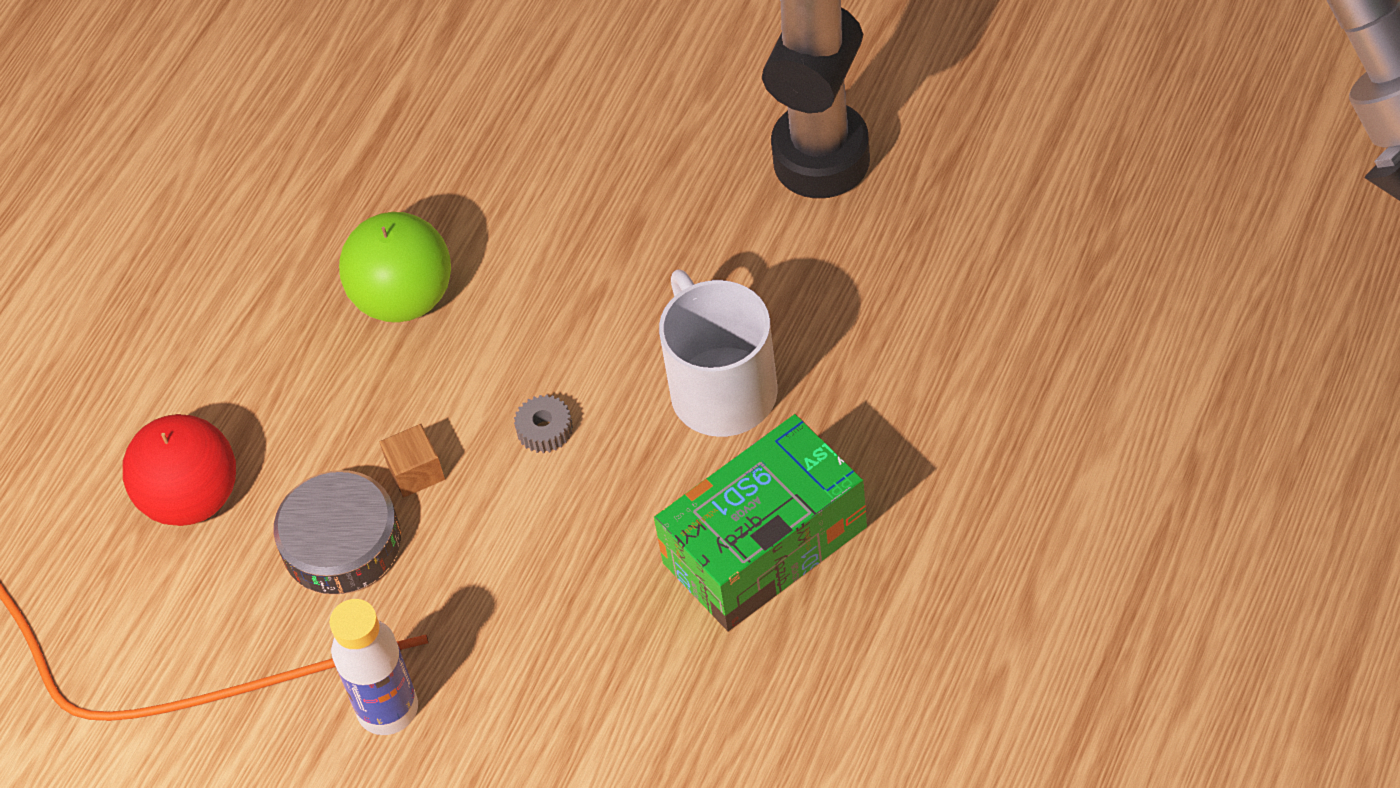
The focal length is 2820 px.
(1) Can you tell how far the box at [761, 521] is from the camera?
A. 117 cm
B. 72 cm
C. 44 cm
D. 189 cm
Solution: D. 189 cm
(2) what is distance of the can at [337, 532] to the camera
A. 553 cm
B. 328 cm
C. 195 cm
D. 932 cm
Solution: C. 195 cm
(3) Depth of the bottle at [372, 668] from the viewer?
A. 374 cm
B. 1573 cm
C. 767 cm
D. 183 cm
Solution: D. 183 cm
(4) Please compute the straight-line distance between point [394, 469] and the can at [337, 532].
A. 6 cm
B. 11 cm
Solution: A. 6 cm
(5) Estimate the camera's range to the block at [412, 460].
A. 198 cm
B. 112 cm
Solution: A. 198 cm
